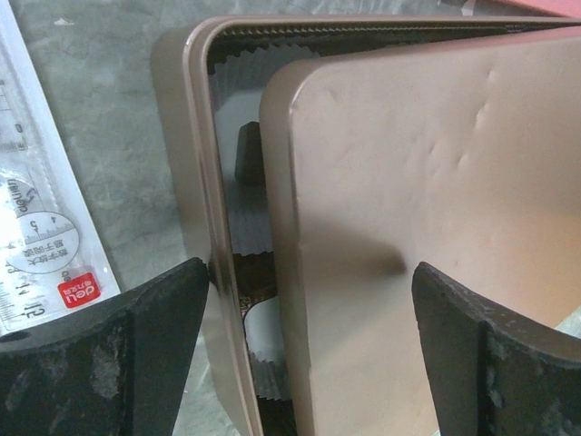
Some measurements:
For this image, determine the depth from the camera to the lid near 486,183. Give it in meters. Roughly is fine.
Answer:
0.16 m
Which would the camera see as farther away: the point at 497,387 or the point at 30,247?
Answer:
the point at 30,247
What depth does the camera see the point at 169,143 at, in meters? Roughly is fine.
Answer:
0.16 m
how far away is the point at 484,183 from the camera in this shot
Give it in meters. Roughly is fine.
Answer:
0.16 m
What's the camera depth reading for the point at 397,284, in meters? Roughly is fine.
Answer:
0.15 m
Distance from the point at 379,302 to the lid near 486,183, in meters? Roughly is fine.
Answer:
0.07 m
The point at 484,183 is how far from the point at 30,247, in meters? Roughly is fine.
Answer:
0.18 m
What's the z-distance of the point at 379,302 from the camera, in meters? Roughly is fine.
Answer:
0.15 m
